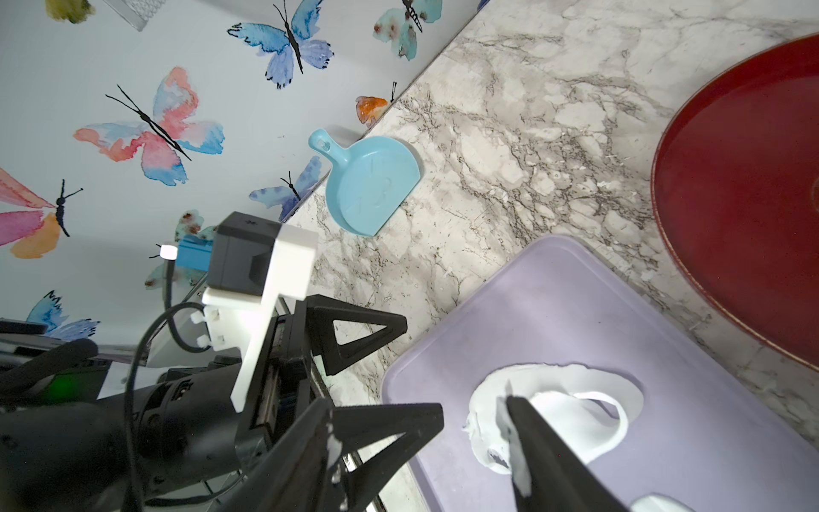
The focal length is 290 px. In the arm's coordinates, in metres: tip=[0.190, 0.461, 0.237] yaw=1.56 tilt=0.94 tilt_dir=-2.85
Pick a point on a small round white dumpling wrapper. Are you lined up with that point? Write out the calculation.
Small round white dumpling wrapper: at (561, 390)
Where the gripper would land, going straight down: (497, 400)
Offset right in the image ≈ 0.059 m
Offset up in the image ≈ 0.010 m
Image right, in the arm's axes = (cos(yaw), sin(yaw)) = (cos(1.56), sin(1.56)) = (0.011, 1.000)
Image up, in the arm's axes = (-sin(yaw), cos(yaw)) = (-1.000, 0.011)
Move = offset right × image right + offset up × image up = 0.059 × (0.011, 1.000) + 0.010 × (-1.000, 0.011) = (-0.009, 0.059) m
New position = tip + move = (0.190, 0.461) + (-0.009, 0.059) = (0.181, 0.520) m
Distance to move = √((-0.009)² + 0.059²) = 0.060 m
Lined up (within 0.02 m)? 0.060 ≥ 0.02, so no
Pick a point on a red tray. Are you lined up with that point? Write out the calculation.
Red tray: at (735, 173)
Where the gripper would land, going straight down: (497, 400)
Offset right in the image ≈ 0.242 m
Offset up in the image ≈ 0.189 m
Image right, in the arm's axes = (cos(yaw), sin(yaw)) = (cos(1.56), sin(1.56)) = (0.011, 1.000)
Image up, in the arm's axes = (-sin(yaw), cos(yaw)) = (-1.000, 0.011)
Move = offset right × image right + offset up × image up = 0.242 × (0.011, 1.000) + 0.189 × (-1.000, 0.011) = (-0.186, 0.244) m
New position = tip + move = (0.190, 0.461) + (-0.186, 0.244) = (0.004, 0.705) m
Distance to move = √((-0.186)² + 0.244²) = 0.307 m
Lined up (within 0.02 m)? 0.307 ≥ 0.02, so no
